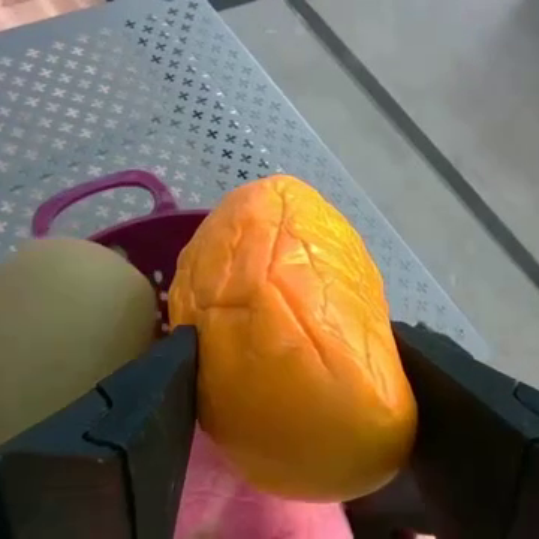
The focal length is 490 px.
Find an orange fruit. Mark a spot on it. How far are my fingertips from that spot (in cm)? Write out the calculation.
Where the fingertips would meet: pixel (302, 349), depth ≈ 10.9 cm
Orange fruit: pixel (306, 397), depth ≈ 8.2 cm
Ahead = object depth - fingertip depth = 8.2 - 10.9 = -2.7 cm
Right of the fingertips ≈ -0.2 cm
Down from the fingertips ≈ 0.3 cm
Total distance = √(ahead² + right² + down²) = √((-2.7)² + (-0.2)² + 0.3²) = 2.7 cm
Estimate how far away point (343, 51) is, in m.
1.82
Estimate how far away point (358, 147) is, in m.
1.62
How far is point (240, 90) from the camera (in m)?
0.31
